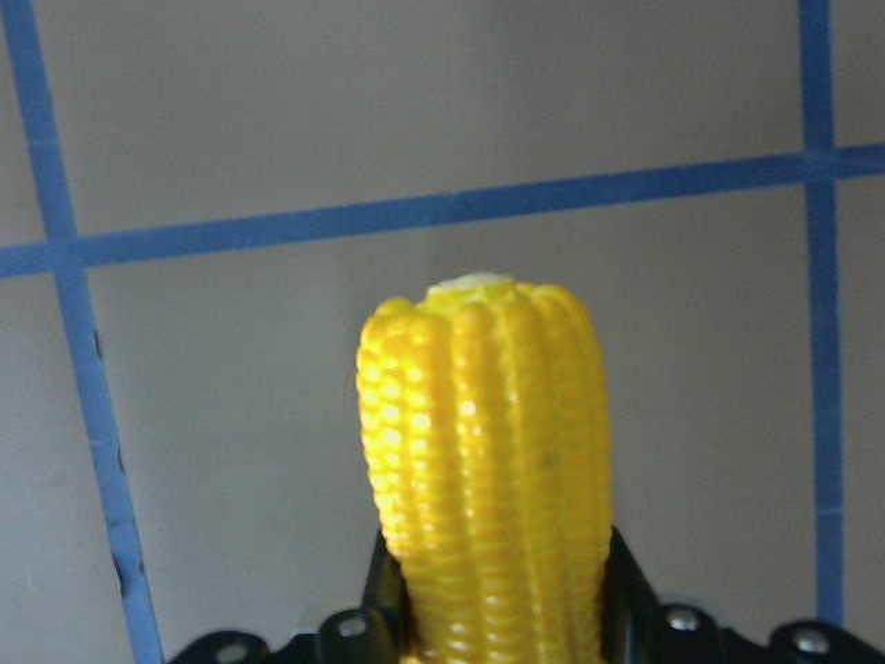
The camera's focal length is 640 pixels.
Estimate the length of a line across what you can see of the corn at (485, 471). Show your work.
Physical size: about 4.9 cm
Endpoints: (371, 480), (608, 463)
Apparent size = sqrt((608 - 371)^2 + (480 - 463)^2) = 238 px
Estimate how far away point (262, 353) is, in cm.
20.8
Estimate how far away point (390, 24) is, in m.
0.193
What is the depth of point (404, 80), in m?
0.196
